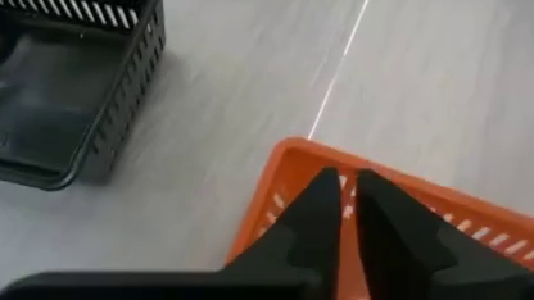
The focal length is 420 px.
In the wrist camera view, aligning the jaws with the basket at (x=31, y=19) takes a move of 20.5 cm left and 1.9 cm up.
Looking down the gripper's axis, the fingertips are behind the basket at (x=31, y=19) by 19.4 cm.
